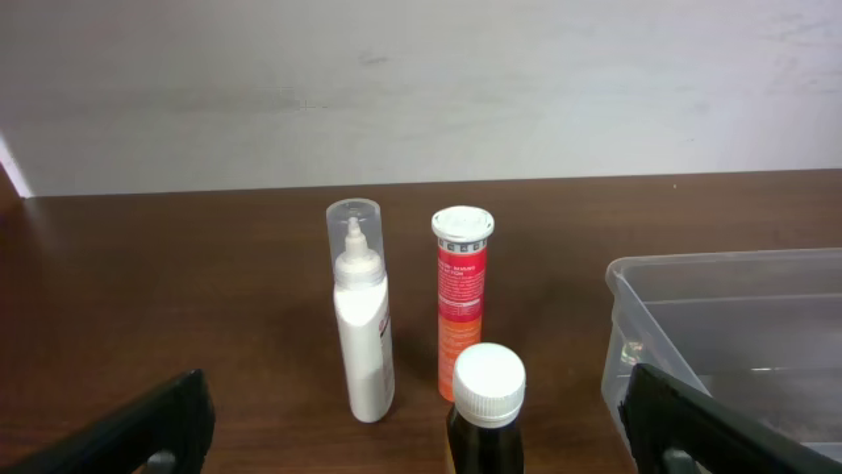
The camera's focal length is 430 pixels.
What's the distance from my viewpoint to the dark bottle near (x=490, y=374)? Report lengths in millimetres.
It's about 175 mm away.
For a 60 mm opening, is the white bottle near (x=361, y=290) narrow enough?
Yes.
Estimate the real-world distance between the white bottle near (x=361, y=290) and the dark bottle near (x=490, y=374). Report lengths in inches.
About 3.8 in.
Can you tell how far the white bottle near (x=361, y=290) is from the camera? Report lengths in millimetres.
Close to 243 mm.
